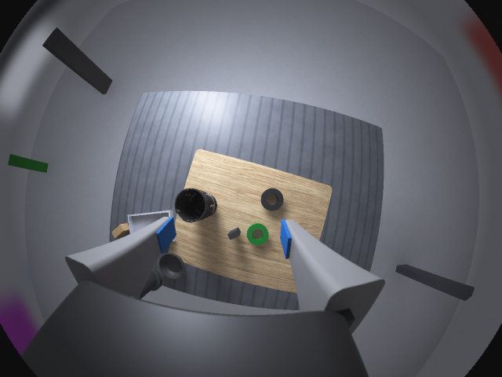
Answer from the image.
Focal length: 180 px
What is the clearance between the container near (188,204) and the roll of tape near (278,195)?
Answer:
0.126 m
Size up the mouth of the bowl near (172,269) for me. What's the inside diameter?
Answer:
0.079 m
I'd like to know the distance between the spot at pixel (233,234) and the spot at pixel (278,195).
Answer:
0.163 m
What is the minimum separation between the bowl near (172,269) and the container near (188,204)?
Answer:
0.139 m
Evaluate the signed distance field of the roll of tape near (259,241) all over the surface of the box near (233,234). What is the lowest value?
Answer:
0.018 m
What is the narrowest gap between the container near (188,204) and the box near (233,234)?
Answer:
0.067 m
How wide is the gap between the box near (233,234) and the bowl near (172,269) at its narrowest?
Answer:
0.170 m
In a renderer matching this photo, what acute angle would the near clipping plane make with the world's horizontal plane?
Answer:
5°
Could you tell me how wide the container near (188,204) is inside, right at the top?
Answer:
0.070 m
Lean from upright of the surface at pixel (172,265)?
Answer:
89°
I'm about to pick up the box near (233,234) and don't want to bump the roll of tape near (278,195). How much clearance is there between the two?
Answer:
0.092 m
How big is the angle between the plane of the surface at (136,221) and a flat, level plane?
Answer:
1°
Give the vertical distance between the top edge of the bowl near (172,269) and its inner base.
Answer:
0.026 m
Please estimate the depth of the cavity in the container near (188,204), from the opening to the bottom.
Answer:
0.130 m
